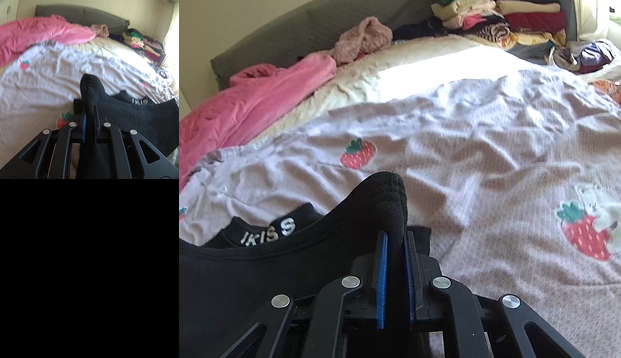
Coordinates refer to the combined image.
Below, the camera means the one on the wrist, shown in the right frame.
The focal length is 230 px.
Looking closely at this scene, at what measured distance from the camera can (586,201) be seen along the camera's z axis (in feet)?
0.54

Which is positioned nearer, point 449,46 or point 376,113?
point 376,113

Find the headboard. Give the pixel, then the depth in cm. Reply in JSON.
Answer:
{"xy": [331, 19], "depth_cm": 141.5}

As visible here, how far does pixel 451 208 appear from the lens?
0.20 metres

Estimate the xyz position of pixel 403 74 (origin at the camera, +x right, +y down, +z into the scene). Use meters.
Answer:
(0.012, -0.333, 0.661)

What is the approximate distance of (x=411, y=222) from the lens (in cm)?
20.9

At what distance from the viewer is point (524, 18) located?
1.00 meters

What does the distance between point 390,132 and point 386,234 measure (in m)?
0.24

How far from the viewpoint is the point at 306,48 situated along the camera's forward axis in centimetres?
151.2

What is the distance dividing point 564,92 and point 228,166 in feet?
2.58

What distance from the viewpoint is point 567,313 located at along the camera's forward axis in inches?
4.05

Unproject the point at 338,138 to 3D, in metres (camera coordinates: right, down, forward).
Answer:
(-0.102, -0.067, 0.363)

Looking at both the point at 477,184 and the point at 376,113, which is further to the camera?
the point at 376,113

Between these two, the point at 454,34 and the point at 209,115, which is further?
the point at 454,34

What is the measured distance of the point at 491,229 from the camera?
0.586 feet

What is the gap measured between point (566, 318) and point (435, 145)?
232 millimetres

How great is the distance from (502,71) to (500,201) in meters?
0.45

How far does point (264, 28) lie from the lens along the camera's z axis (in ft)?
4.52
